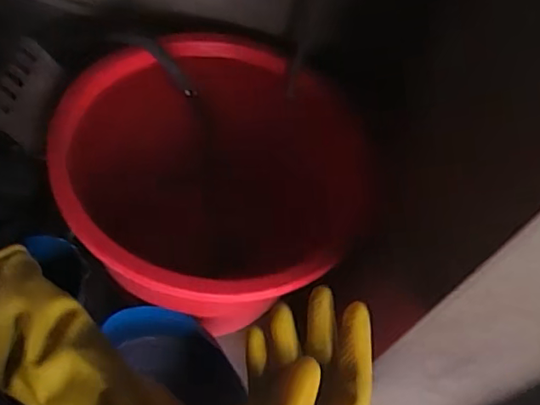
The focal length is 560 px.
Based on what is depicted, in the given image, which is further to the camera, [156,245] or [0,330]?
[156,245]

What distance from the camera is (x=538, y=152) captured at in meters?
1.17

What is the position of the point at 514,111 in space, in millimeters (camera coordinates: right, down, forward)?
(494, -185, 1158)

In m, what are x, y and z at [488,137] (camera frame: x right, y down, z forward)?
(0.466, -0.139, 1.221)

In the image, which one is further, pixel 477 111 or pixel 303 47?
pixel 303 47

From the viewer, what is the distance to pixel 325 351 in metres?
0.33

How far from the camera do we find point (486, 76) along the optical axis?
1.19 m

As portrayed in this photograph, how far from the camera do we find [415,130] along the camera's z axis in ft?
4.28

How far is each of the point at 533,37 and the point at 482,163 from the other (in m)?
0.28

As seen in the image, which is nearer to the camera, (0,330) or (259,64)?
(0,330)

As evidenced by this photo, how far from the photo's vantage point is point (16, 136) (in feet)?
3.60

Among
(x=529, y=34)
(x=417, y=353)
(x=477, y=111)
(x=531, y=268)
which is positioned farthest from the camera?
(x=477, y=111)

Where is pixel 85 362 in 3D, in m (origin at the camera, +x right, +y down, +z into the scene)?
(-0.121, 0.105, 0.362)

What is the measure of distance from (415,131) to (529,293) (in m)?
0.77

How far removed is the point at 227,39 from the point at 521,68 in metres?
0.64

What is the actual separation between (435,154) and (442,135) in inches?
1.73

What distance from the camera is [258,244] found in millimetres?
1417

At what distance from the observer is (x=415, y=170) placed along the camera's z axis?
4.320 feet

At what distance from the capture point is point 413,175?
132.1cm

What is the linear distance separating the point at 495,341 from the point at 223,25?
989 millimetres

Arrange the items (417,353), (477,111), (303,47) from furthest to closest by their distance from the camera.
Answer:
(303,47) > (477,111) > (417,353)

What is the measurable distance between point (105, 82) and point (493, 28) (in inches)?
31.65

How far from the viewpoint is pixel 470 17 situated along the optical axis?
3.848 ft
